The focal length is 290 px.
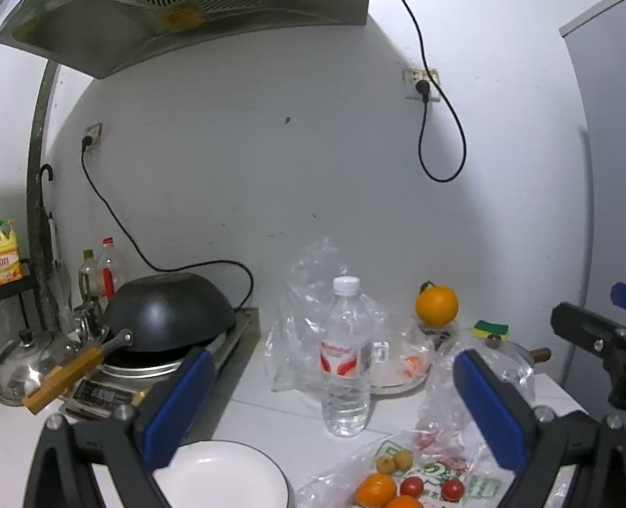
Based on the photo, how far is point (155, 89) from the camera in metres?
0.665

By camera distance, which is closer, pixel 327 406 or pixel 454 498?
pixel 454 498

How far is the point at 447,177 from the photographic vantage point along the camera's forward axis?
2.065ft

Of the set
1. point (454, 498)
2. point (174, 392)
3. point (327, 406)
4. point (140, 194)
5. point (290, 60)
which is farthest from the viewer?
point (140, 194)

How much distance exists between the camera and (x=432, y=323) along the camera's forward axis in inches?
22.47

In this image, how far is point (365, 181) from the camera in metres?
0.652

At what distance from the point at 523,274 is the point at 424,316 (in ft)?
1.132

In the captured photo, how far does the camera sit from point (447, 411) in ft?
0.973

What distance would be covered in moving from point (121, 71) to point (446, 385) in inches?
46.72

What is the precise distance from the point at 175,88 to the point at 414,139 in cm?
66.7

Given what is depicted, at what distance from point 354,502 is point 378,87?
2.612ft

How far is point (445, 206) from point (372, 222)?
18.5 centimetres

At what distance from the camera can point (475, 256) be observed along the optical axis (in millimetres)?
644

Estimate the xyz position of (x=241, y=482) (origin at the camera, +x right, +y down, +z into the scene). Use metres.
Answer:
(-0.091, 0.270, 0.259)

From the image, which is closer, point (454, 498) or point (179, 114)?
point (454, 498)

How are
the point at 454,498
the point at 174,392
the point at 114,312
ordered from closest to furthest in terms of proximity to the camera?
the point at 174,392 → the point at 454,498 → the point at 114,312

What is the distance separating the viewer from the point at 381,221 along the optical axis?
2.164 feet

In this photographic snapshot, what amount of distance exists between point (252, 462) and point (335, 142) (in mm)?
646

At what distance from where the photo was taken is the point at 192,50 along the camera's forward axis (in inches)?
25.23

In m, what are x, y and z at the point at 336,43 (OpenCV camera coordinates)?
(0.050, -0.553, 0.608)

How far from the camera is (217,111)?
0.660 meters

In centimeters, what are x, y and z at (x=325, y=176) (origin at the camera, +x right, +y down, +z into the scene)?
(2.7, -18.0, 65.9)
